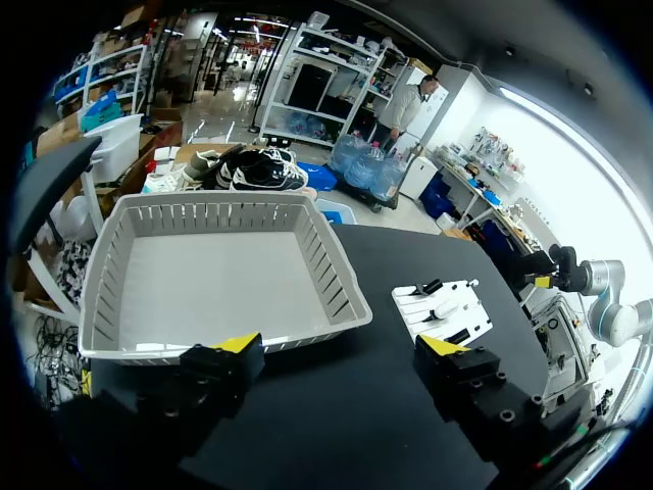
### which is nearer, the surface at [386, 338] or the surface at [523, 247]
Answer in a sentence.
The surface at [386, 338] is in front.

### Identify whichever of the surface at [321, 178] and the surface at [460, 94] lies farther from the camera. Answer in a sentence.
The surface at [460, 94] is the farther one.

### What's the distance from my viewpoint to the surface at [345, 440]? Give it in m. Answer in a sentence.
It's about 0.191 m away.

